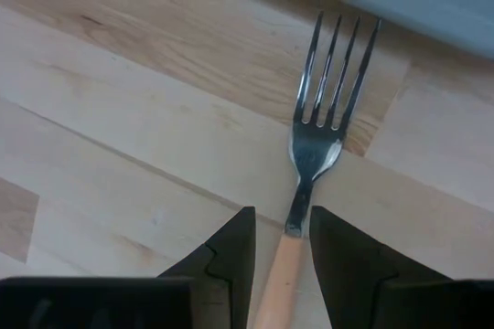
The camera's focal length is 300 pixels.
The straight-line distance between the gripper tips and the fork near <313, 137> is 4.0 cm.
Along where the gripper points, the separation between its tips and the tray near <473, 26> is 0.7 cm.
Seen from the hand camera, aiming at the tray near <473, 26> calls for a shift up.
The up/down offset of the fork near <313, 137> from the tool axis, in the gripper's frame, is 2.2 cm up.
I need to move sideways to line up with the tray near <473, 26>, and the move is 5.8 cm to the right.
